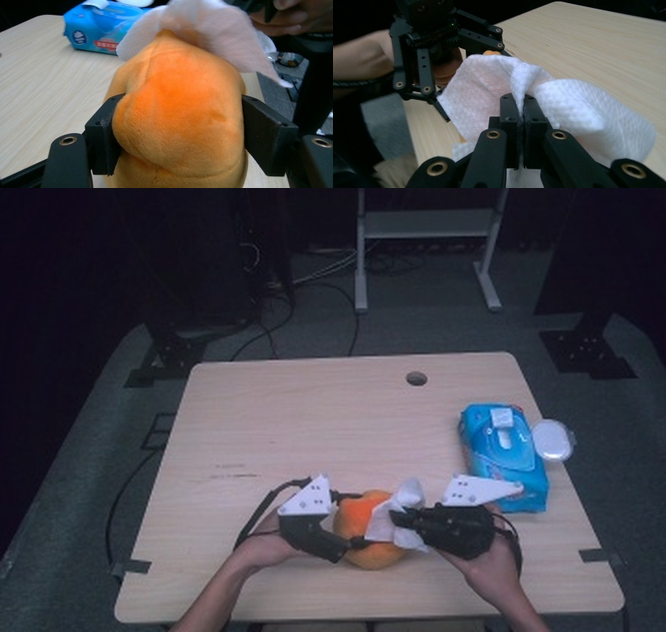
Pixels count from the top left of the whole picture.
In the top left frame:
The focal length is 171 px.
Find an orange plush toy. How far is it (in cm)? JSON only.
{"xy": [180, 113], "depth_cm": 7.0}
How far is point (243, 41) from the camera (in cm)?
10.4
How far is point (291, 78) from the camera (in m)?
1.304
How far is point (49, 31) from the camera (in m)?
0.425
